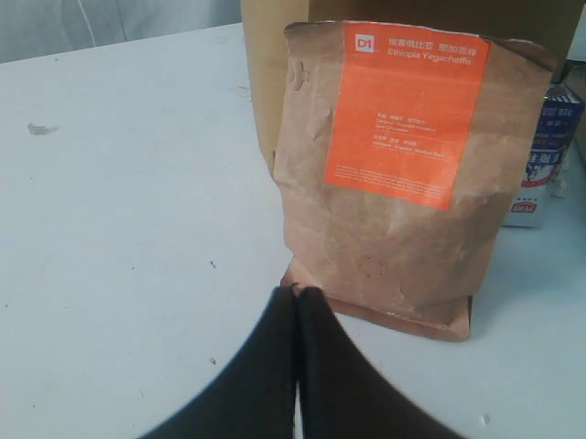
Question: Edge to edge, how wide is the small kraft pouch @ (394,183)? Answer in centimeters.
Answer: 11.8 cm

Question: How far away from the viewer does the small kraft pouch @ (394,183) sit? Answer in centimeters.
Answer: 22.5 cm

